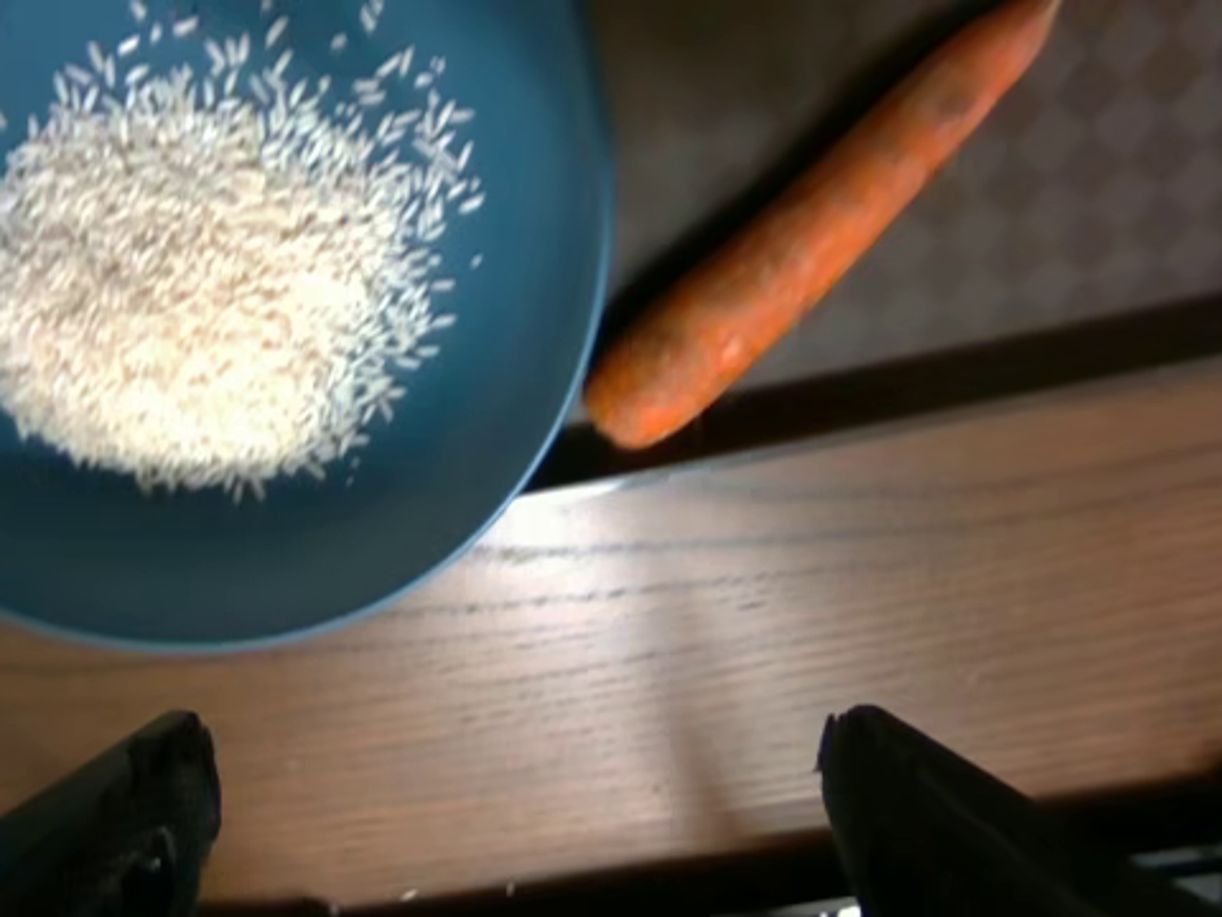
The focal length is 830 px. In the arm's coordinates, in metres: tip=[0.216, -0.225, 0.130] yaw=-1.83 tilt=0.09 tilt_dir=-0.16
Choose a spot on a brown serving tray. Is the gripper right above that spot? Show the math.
Brown serving tray: at (1103, 250)
Spot straight below the gripper: (513, 445)
Gap right in the image: about 0.146 m
Gap up in the image: about 0.044 m
Image right, in the arm's axes = (cos(yaw), sin(yaw)) = (cos(-1.83), sin(-1.83)) = (-0.256, -0.967)
Image up, in the arm's axes = (-sin(yaw), cos(yaw)) = (0.967, -0.256)
Move = gap right * image right + gap up * image up = 0.146 * (-0.256, -0.967) + 0.044 * (0.967, -0.256) = (0.005, -0.152) m
Target = tip + move = (0.216, -0.225) + (0.005, -0.152) = (0.221, -0.377) m
Length of the move = sqrt(0.005^2 + (-0.152)^2) = 0.152 m
Lined up (within 0.02 m)? 0.152 >= 0.02, so no
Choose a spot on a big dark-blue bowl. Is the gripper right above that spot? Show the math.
Big dark-blue bowl: at (187, 571)
Spot straight below the gripper: (513, 445)
Gap right in the image: about -0.084 m
Gap up in the image: about -0.041 m
Image right, in the arm's axes = (cos(yaw), sin(yaw)) = (cos(-1.83), sin(-1.83)) = (-0.256, -0.967)
Image up, in the arm's axes = (-sin(yaw), cos(yaw)) = (0.967, -0.256)
Move = gap right * image right + gap up * image up = -0.084 * (-0.256, -0.967) + (-0.041) * (0.967, -0.256) = (-0.018, 0.092) m
Target = tip + move = (0.216, -0.225) + (-0.018, 0.092) = (0.198, -0.133) m
Length of the move = sqrt((-0.018)^2 + 0.092^2) = 0.094 m
Lined up (within 0.02 m)? 0.094 >= 0.02, so no
